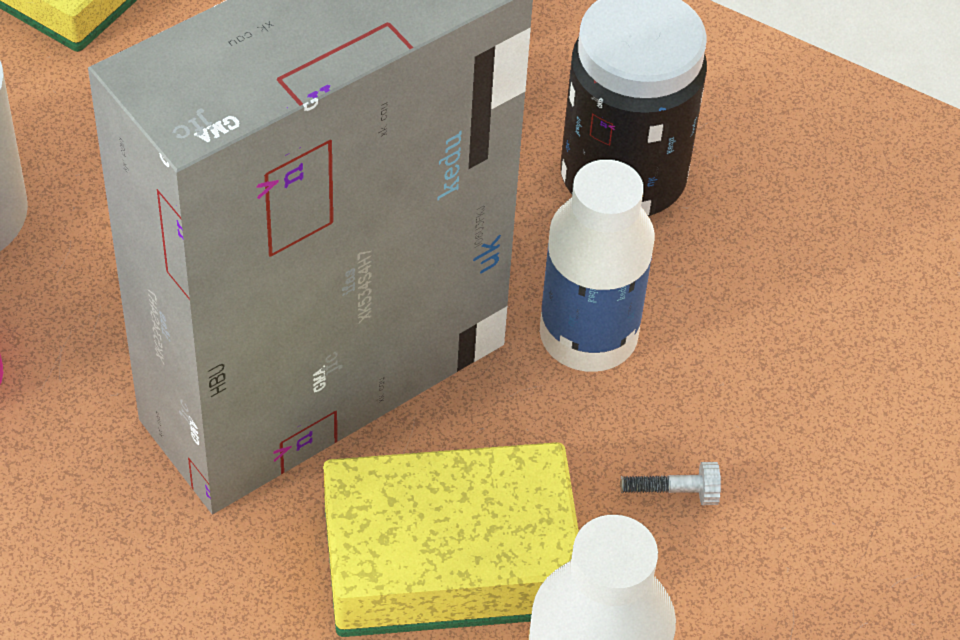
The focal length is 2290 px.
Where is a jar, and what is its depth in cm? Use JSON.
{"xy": [636, 94], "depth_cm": 103.5}
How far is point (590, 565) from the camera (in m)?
0.808
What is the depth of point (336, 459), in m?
0.981
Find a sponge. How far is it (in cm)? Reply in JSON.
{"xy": [445, 536], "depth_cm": 95.9}
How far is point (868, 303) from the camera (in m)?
1.086
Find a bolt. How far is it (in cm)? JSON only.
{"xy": [679, 483], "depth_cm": 100.7}
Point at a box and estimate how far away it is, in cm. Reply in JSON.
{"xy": [308, 217], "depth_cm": 88.6}
